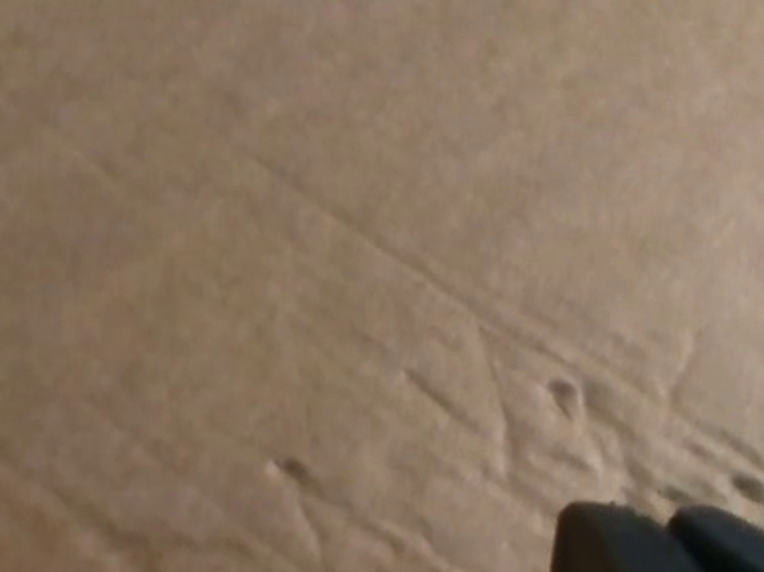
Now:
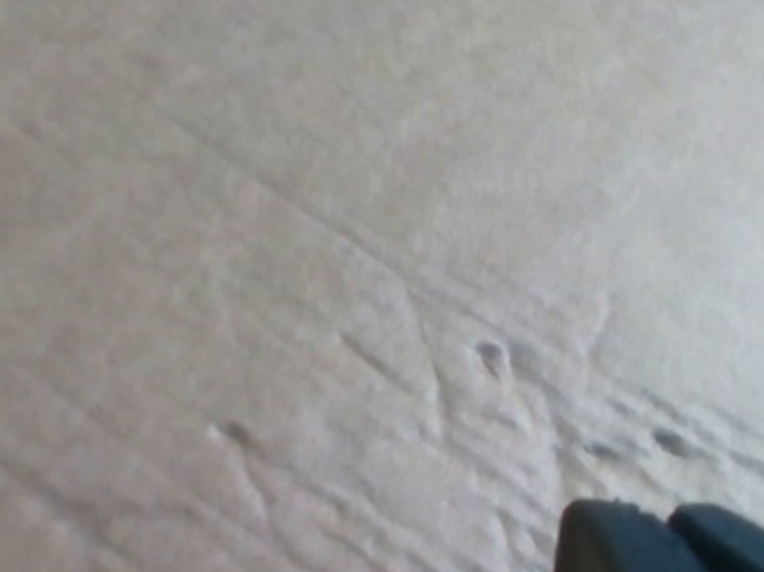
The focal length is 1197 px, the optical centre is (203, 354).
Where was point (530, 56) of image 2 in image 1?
[624, 83]
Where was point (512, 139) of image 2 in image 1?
[600, 170]
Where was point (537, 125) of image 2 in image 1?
[629, 155]
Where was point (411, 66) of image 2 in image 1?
[498, 95]
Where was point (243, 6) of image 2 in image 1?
[328, 38]
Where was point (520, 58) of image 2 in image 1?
[613, 85]
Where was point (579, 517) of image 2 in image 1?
on the gripper
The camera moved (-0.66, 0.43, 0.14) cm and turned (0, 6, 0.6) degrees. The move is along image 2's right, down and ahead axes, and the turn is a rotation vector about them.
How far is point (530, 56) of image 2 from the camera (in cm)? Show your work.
In image 1: (624, 83)
Lens distortion: small
Without the rotation = (624, 83) rotated by (0, -6, -0.6) degrees = (485, 88)
Parallax in x = 485 - 530 = -45 px
Pixels from centre = 485 - 203 = 282 px
Depth = (focal length * move right - pixels from centre * move ahead) / parallax = (1197 * (-0.66) - 282 * 0.14) / (-45) = (-790.02 - 39.48) / (-45) = -829.5 / (-45) = 18.4 cm
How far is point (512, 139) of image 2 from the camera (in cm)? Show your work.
In image 1: (600, 170)
Lens distortion: small
Without the rotation = (600, 170) rotated by (0, -6, -0.6) degrees = (463, 172)
Parallax in x = 463 - 512 = -49 px
Pixels from centre = 463 - 203 = 260 px
Depth = (focal length * move right - pixels from centre * move ahead) / parallax = (1197 * (-0.66) - 260 * 0.14) / (-49) = (-790.02 - 36.4) / (-49) = -826.42 / (-49) = 16.9 cm
